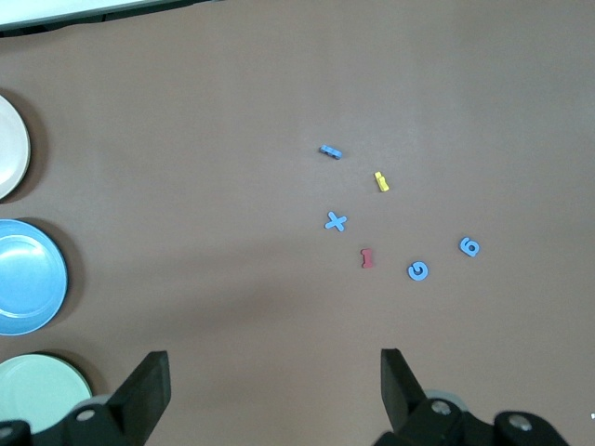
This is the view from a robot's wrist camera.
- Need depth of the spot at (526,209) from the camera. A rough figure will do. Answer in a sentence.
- The spot at (526,209) appears at a camera distance of 604 mm.
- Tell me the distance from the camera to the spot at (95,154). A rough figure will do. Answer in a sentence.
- Relative to the camera, the spot at (95,154) sits at a depth of 606 mm.
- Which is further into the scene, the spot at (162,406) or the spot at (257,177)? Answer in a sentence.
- Comparing the spot at (162,406) with the spot at (257,177), the object at greater depth is the spot at (257,177).
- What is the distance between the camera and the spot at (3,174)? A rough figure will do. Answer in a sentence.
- From the viewpoint of this photo, the spot at (3,174) is 606 mm away.
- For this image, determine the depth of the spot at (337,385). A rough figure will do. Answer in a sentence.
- The camera sees the spot at (337,385) at a depth of 632 mm.
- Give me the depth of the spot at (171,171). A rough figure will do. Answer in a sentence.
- Relative to the camera, the spot at (171,171) sits at a depth of 607 mm.
